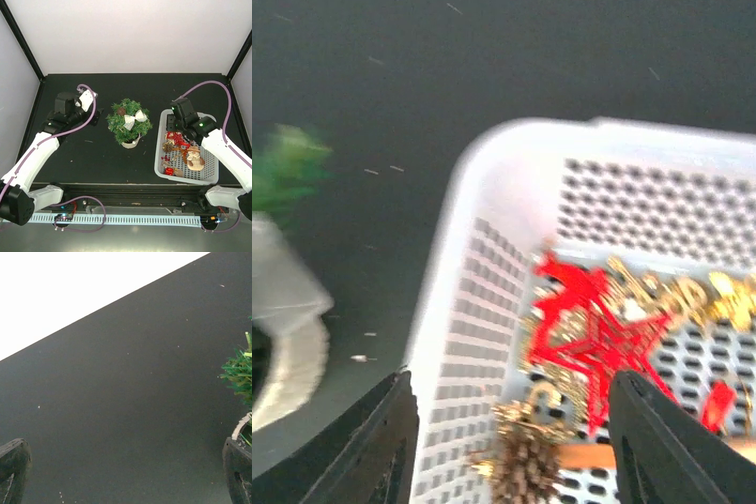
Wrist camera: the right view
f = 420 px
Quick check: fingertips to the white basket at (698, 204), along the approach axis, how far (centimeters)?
That'd be 14.1 centimeters.

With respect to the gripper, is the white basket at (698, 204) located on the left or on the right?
Should be right.

